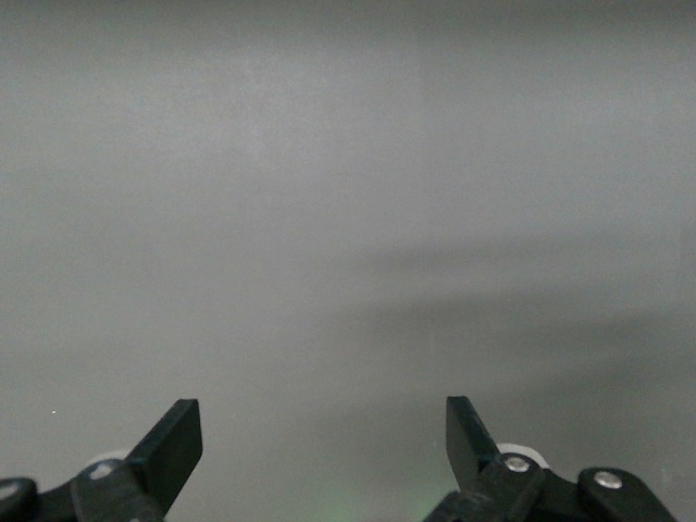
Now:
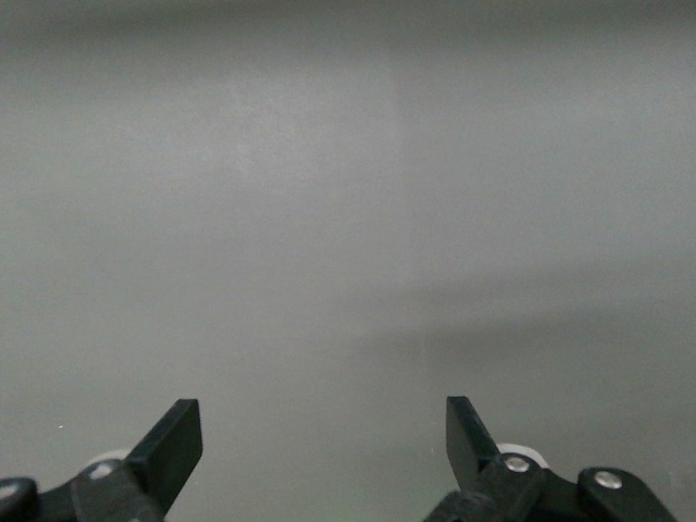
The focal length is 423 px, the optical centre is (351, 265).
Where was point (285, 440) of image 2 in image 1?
[287, 432]
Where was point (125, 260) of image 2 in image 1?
[124, 243]
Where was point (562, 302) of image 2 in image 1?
[575, 304]
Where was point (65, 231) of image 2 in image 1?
[59, 209]
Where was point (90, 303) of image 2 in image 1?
[86, 287]
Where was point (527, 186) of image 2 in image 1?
[550, 184]
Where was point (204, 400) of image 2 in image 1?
[205, 390]
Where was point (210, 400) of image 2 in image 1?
[210, 389]
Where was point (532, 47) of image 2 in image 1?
[568, 37]
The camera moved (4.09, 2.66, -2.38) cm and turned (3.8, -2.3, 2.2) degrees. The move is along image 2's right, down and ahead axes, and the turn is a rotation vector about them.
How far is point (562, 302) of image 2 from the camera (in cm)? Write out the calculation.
Match in image 1: (575, 304)
Lens distortion: small
Without the rotation = (575, 304) rotated by (-3.8, 2.3, -2.2) degrees = (601, 324)
Parallax in x = 601 − 562 = 39 px
Pixels from centre = 601 − 351 = 250 px
Depth = (focal length × move right − pixels from centre × move ahead) ÷ parallax = (423 × 4.09 − 250 × (-2.38)) ÷ 39 = (1730.07 − (-595)) ÷ 39 = 2325.07 ÷ 39 = 59.6 cm
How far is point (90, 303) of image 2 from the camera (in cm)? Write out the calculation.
Match in image 1: (86, 287)
Lens distortion: small
Without the rotation = (86, 287) rotated by (-3.8, 2.3, -2.2) degrees = (109, 324)
Parallax in y = 324 − 303 = 21 px
Pixels from centre = 324 − 265 = 59 px
Depth = (focal length × move down − pixels from centre × move ahead) ÷ parallax = (423 × 2.66 − 59 × (-2.38)) ÷ 21 = (1125.18 − (-140.42)) ÷ 21 = 1265.6 ÷ 21 = 60.3 cm
